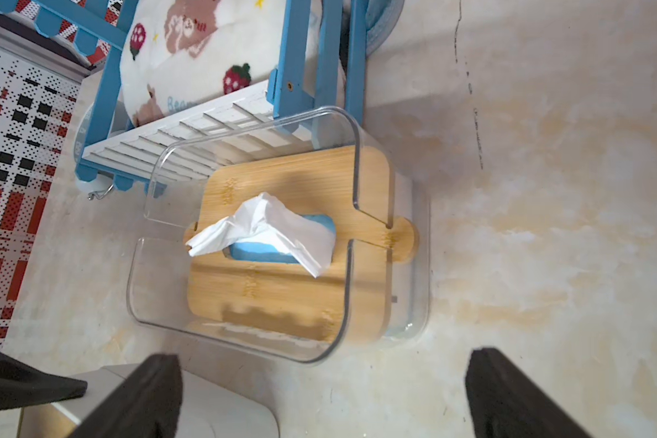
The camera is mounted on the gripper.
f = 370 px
Input: Along the viewing direction, how far away is the tissue paper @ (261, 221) (m)?
Output: Around 0.218 meters.
Input: Should you shift left or right to be lined up with the tissue paper?
Output: The answer is left.
